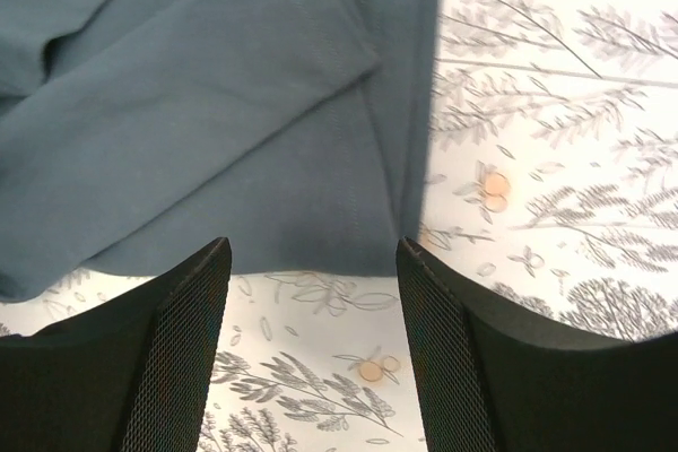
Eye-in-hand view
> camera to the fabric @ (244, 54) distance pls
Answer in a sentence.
That's 7.9 in.
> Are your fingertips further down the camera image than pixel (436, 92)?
Yes.
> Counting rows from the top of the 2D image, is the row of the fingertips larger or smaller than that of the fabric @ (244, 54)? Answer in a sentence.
The row number is larger for the fingertips.
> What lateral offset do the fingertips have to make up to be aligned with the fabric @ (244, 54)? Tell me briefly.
1.3 in left, roughly.
